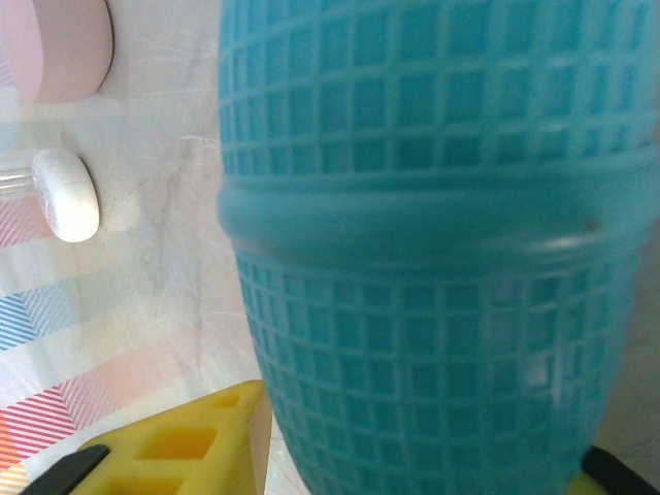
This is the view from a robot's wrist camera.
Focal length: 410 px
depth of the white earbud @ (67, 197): 8 inches
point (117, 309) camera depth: 10 inches
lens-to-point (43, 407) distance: 26 inches
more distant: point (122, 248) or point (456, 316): point (122, 248)
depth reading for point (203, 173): 5 inches
